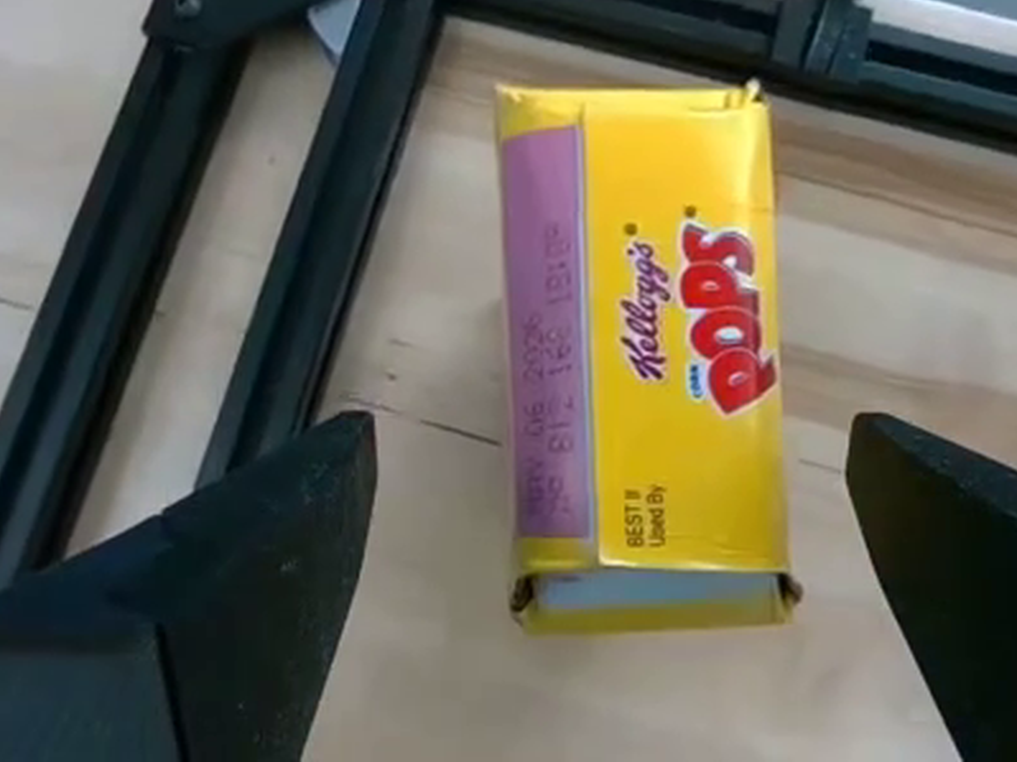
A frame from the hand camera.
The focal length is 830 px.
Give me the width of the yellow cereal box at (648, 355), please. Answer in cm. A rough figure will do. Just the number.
4
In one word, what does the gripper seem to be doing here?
Grasping
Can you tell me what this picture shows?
A small yellow Kellogg's Corn Pops box lies on a wooden surface between two dark gripper fingers, with black frame rails nearby.
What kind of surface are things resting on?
They are on a light-coloured wooden surface with visible grain.
